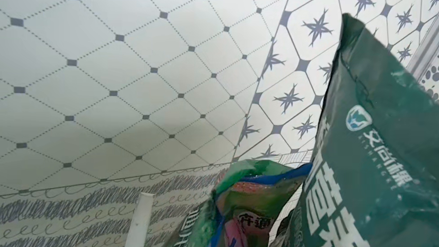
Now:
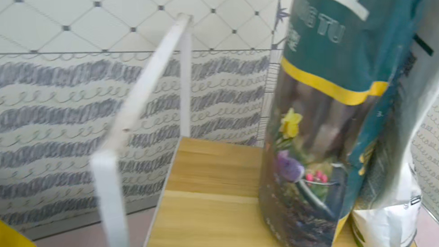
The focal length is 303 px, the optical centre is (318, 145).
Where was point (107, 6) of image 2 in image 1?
[34, 146]
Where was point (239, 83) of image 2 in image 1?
[191, 197]
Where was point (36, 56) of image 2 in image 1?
out of view
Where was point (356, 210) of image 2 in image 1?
out of view
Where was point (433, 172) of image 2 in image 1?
out of view
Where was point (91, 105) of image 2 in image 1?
out of view
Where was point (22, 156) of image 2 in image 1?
out of view
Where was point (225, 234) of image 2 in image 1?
out of view
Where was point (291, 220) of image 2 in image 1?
out of view
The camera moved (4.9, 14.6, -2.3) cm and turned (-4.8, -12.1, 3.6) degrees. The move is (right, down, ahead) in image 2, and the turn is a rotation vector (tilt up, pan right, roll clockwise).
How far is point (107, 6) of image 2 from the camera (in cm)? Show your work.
In image 1: (34, 146)
Lens distortion: small, but non-square pixels can throw off triangulation
Estimated depth ≈ 36.3 cm
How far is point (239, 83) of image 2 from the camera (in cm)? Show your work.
In image 1: (191, 197)
Lens distortion: small, but non-square pixels can throw off triangulation
Estimated depth ≈ 53.8 cm
